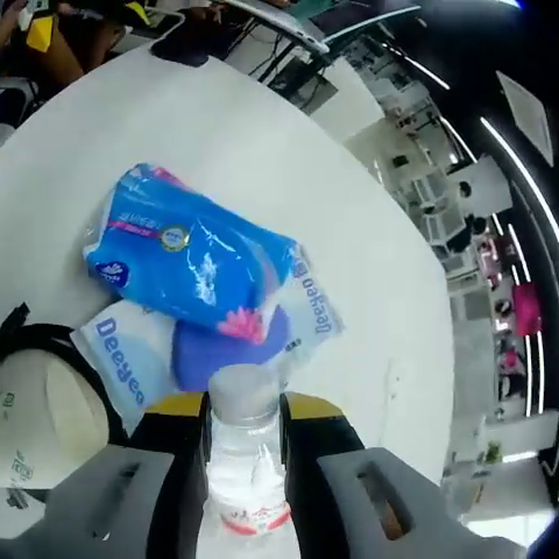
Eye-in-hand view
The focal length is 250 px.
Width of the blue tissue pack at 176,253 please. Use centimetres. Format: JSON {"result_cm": 7.4}
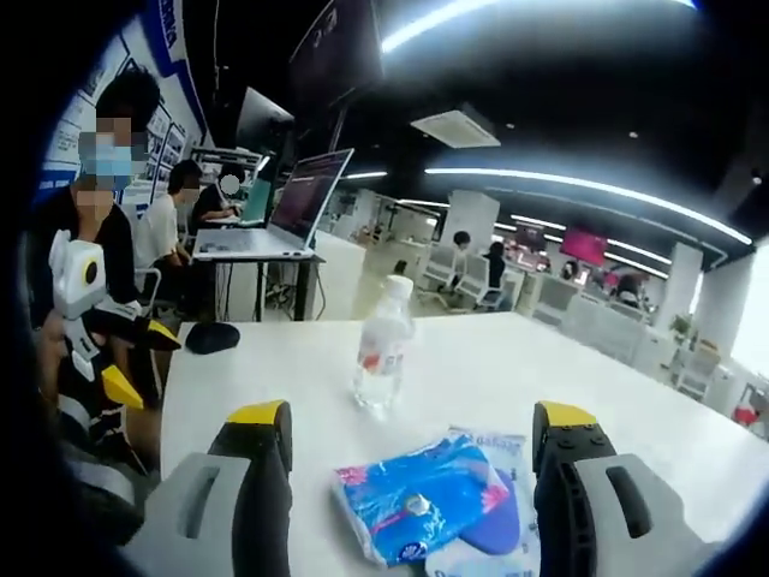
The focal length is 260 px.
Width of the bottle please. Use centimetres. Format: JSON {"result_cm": 5.4}
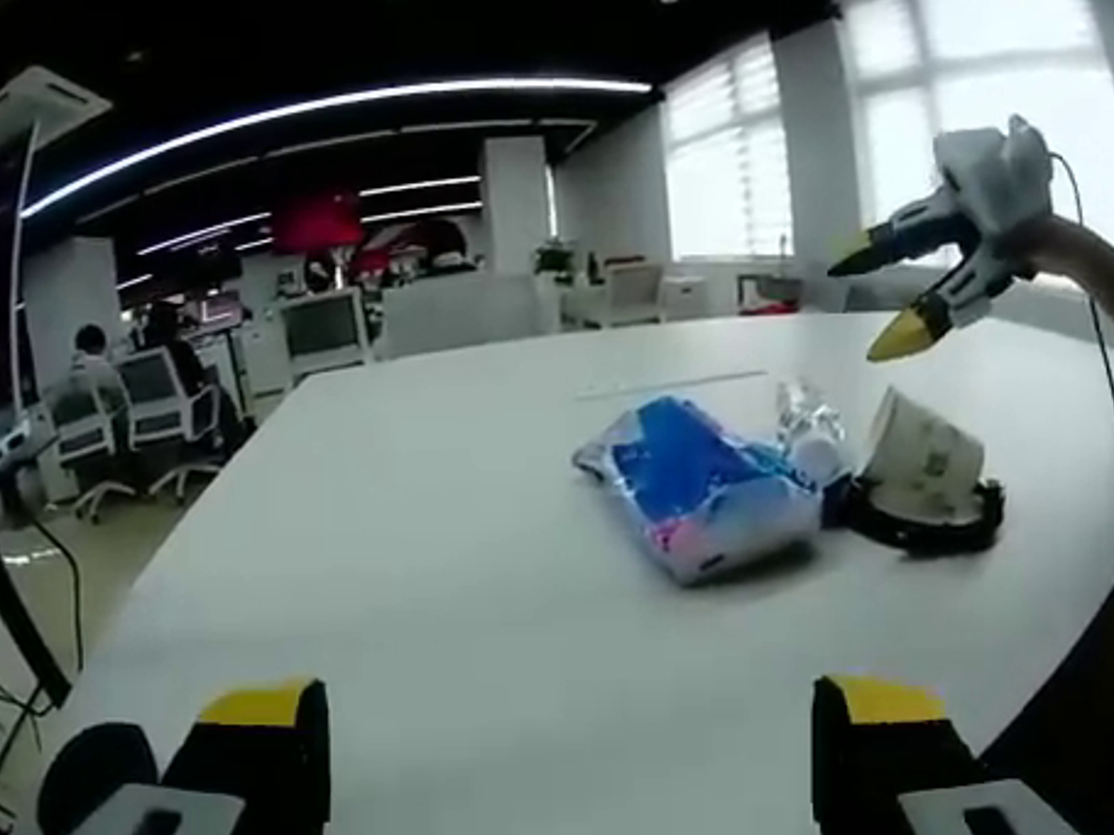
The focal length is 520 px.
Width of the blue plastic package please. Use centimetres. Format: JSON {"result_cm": 8.5}
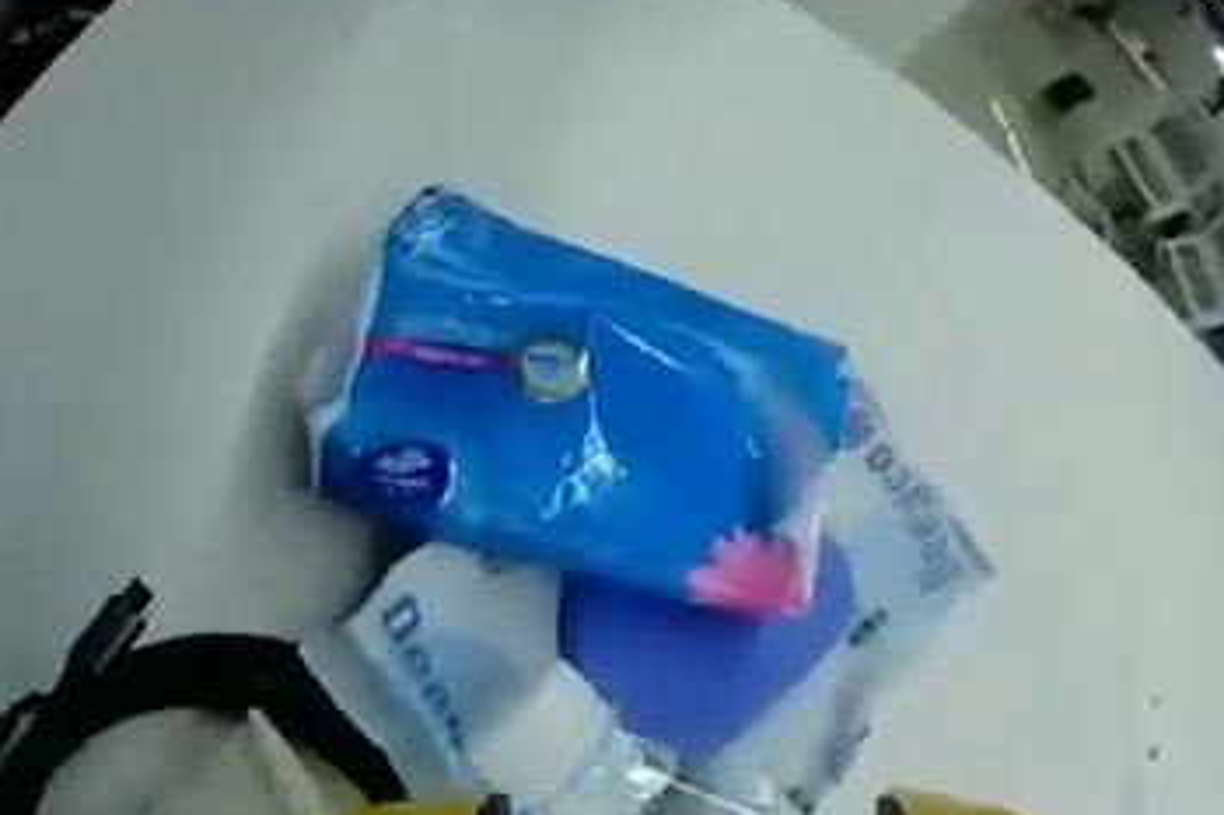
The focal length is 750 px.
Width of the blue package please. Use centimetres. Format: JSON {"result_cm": 7.5}
